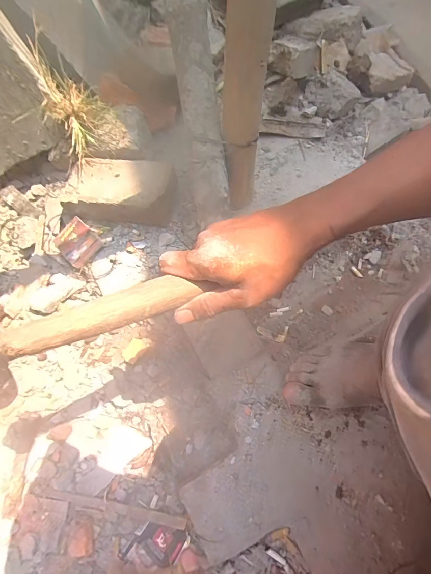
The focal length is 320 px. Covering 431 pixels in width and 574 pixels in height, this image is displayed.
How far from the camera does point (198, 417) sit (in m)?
0.54

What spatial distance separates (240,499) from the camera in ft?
1.47

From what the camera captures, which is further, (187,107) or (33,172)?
(33,172)

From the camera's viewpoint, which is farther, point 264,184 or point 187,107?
point 264,184

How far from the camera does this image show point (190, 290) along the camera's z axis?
0.28 meters

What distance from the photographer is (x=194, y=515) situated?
0.44m

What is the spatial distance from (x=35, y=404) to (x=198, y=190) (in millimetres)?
427

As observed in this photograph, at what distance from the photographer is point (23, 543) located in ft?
1.44

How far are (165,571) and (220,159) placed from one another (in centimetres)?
58.0

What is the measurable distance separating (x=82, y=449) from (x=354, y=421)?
414 millimetres

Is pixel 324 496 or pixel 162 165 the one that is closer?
pixel 324 496

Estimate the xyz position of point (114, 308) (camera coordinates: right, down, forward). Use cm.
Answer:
(-7.8, 1.7, 25.2)

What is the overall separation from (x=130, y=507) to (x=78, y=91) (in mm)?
739

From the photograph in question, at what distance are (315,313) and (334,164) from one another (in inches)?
12.54

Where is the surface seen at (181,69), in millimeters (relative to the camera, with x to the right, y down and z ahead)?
(-48, -305, 455)

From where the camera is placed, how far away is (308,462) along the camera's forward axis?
18.48 inches

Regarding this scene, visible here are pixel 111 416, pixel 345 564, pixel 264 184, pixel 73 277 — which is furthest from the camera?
pixel 264 184

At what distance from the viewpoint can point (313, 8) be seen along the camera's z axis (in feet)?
2.50

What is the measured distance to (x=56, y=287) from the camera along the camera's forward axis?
0.59 m

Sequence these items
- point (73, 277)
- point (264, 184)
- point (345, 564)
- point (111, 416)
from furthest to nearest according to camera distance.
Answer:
point (264, 184) → point (73, 277) → point (111, 416) → point (345, 564)

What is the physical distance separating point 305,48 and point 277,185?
1.030ft

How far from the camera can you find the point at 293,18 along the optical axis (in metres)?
0.78

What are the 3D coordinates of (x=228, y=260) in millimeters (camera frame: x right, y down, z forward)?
(10, -21, 262)
